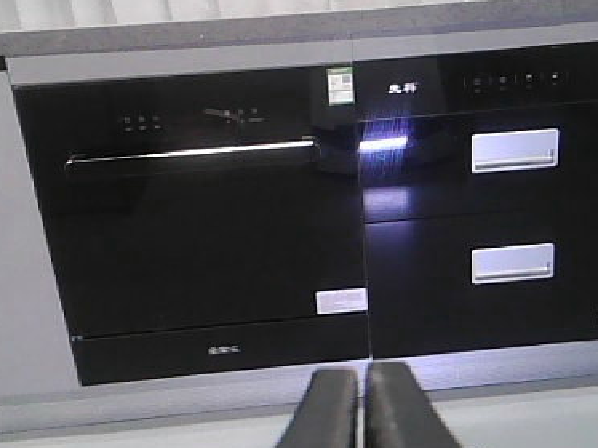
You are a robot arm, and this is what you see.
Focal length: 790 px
[request] How far is pixel <103, 183> from me, looking through this camera (metres)? No need to be exact.
[reply] Roughly 1.5 m.
[request] Is pixel <67, 407> or pixel <326, 119> the nearer one?
[reply] Pixel <326, 119> is nearer the lens.
[request] How far does pixel <526, 258> lie from the point of view of this shot (metres)? No need to be exact.
[reply] Roughly 1.6 m from the viewpoint.
[request] distance pixel <200, 288> and pixel <326, 119>
[metres] No need to be exact.
[reply] It comes to 0.4 m.
[request] Estimate depth: pixel <115, 218>. [metres] No need to be exact.
[reply] Estimated at 1.5 m.
